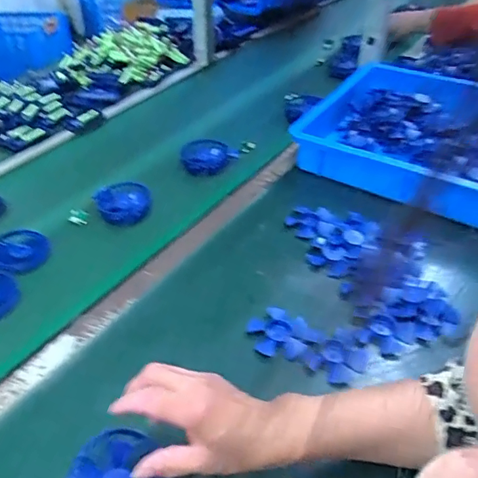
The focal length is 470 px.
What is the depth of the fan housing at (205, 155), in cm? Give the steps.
Opposite edges: (180, 157), (237, 157)
True size ~ 11.0 cm
Size in the image = 237 - 180 = 57 px
Distance = focal length * true size / size in the image = 470 * 11.0 / 57 = 90.7 cm
